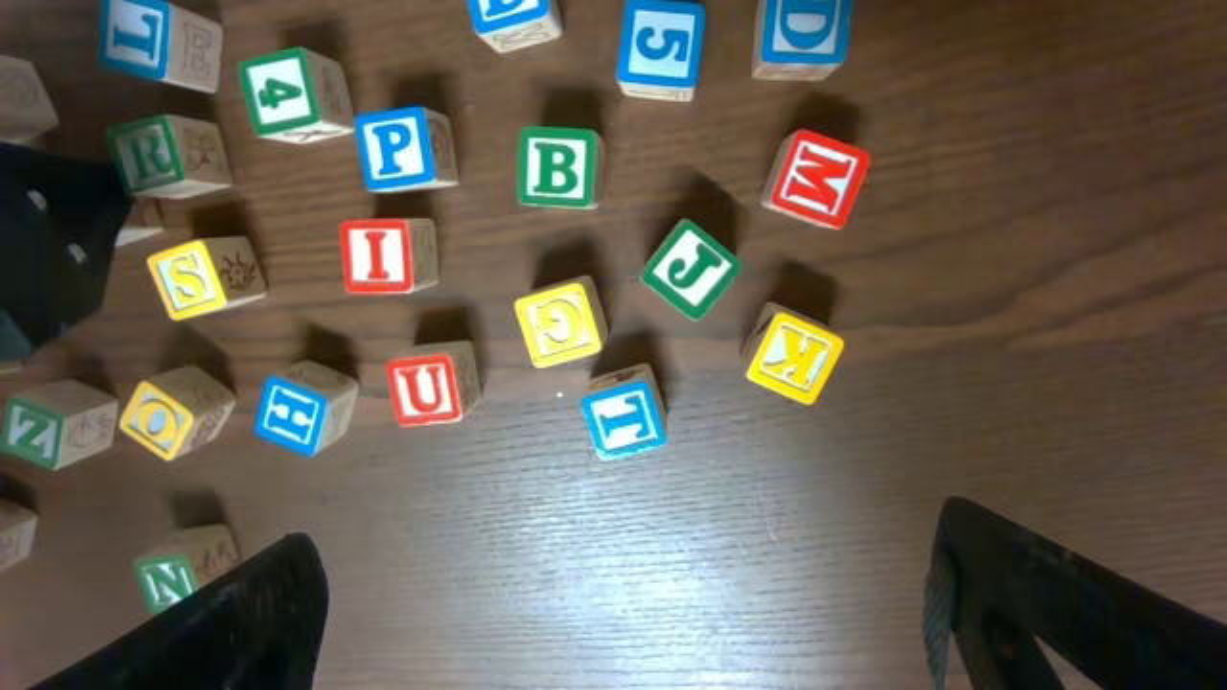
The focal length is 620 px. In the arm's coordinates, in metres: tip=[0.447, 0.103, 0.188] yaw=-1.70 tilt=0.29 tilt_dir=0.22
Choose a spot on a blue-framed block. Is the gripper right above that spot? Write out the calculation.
Blue-framed block: pixel (645, 41)
Spot straight below the gripper: (653, 354)
Gap right in the image ≈ -0.003 m
Gap up in the image ≈ 0.126 m
Image right, in the arm's axes = (cos(yaw), sin(yaw)) = (cos(-1.70), sin(-1.70)) = (-0.129, -0.992)
Image up, in the arm's axes = (-sin(yaw), cos(yaw)) = (0.992, -0.129)
Move = gap right · image right + gap up · image up = -0.003 · (-0.129, -0.992) + 0.126 · (0.992, -0.129) = (0.125, -0.013) m
Target = tip + move = (0.447, 0.103) + (0.125, -0.013) = (0.572, 0.090) m
Length of the move = √(0.125² + (-0.013)²) = 0.126 m
Lined up (within 0.02 m)? 0.126 ≥ 0.02, so no
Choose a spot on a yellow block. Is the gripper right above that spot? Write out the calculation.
Yellow block: pixel (790, 370)
Spot straight below the gripper: (653, 354)
Gap right in the image ≈ 0.057 m
Gap up in the image ≈ -0.001 m
Image right, in the arm's axes = (cos(yaw), sin(yaw)) = (cos(-1.70), sin(-1.70)) = (-0.129, -0.992)
Image up, in the arm's axes = (-sin(yaw), cos(yaw)) = (0.992, -0.129)
Move = gap right · image right + gap up · image up = 0.057 · (-0.129, -0.992) + (-0.001) · (0.992, -0.129) = (-0.008, -0.056) m
Target = tip + move = (0.447, 0.103) + (-0.008, -0.056) = (0.439, 0.047) m
Length of the move = √((-0.008)² + (-0.056)²) = 0.057 m
Lined up (within 0.02 m)? 0.057 ≥ 0.02, so no
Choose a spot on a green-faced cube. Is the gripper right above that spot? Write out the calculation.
Green-faced cube: pixel (296, 89)
Spot straight below the gripper: (653, 354)
Gap right in the image ≈ -0.144 m
Gap up in the image ≈ 0.111 m
Image right, in the arm's axes = (cos(yaw), sin(yaw)) = (cos(-1.70), sin(-1.70)) = (-0.129, -0.992)
Image up, in the arm's axes = (-sin(yaw), cos(yaw)) = (0.992, -0.129)
Move = gap right · image right + gap up · image up = -0.144 · (-0.129, -0.992) + 0.111 · (0.992, -0.129) = (0.129, 0.129) m
Target = tip + move = (0.447, 0.103) + (0.129, 0.129) = (0.576, 0.232) m
Length of the move = √(0.129² + 0.129²) = 0.182 m
Lined up (within 0.02 m)? 0.182 ≥ 0.02, so no
